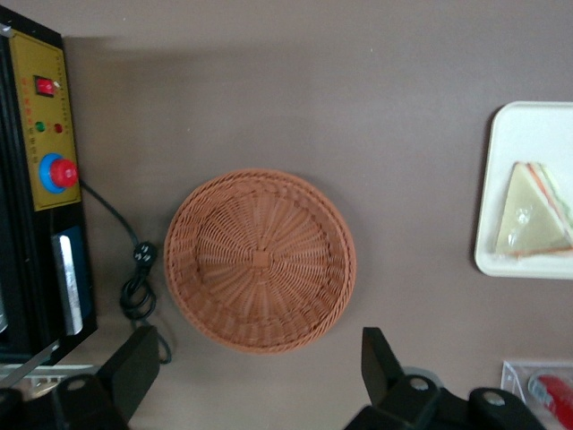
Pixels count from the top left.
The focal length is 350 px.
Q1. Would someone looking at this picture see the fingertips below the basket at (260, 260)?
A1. Yes.

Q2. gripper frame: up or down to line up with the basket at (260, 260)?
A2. Go down.

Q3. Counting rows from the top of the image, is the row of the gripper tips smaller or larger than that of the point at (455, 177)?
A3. The row number is larger for the gripper tips.

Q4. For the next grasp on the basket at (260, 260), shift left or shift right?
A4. Left, that's it.

